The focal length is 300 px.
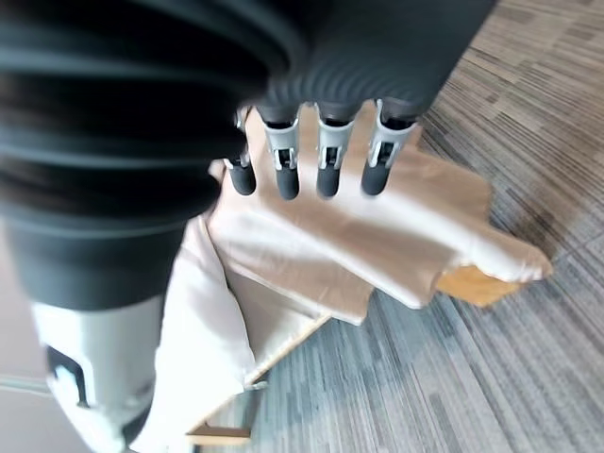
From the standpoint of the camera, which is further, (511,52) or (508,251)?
(511,52)

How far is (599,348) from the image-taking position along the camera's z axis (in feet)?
1.387

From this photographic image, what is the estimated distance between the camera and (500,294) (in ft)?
1.815

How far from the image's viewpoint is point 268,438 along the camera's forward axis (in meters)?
1.062

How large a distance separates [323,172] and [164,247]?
11.6cm

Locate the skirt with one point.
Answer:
(377, 237)

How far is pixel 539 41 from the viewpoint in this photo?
661mm

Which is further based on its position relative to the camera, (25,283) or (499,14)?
(499,14)

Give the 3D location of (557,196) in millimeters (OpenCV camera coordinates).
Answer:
(485, -79, 536)

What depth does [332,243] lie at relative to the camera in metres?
0.389

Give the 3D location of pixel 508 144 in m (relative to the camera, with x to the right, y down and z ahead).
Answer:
(0.479, -0.209, 0.651)

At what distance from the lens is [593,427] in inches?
15.69

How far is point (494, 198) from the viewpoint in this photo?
0.637 metres

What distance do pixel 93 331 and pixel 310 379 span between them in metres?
0.981

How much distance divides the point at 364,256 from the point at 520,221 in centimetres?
39.0

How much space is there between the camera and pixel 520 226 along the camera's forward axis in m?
0.575

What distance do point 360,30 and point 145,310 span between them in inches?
4.19

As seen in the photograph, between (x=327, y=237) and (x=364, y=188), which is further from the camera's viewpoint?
(x=327, y=237)
